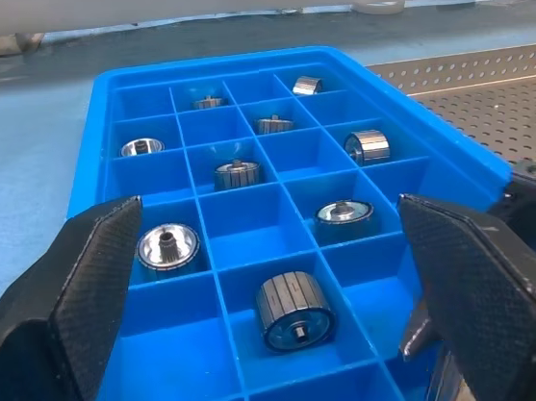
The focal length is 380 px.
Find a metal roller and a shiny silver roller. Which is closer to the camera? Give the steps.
Metal roller: pixel (238, 173), depth ~ 25.2 cm
Shiny silver roller: pixel (295, 314), depth ~ 16.6 cm
Compare the depths: 16.6 < 25.2
Closer: shiny silver roller
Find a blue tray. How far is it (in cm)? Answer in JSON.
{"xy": [188, 344], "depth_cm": 18.3}
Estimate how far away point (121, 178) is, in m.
0.265
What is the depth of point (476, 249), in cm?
7.2
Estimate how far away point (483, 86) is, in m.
0.423
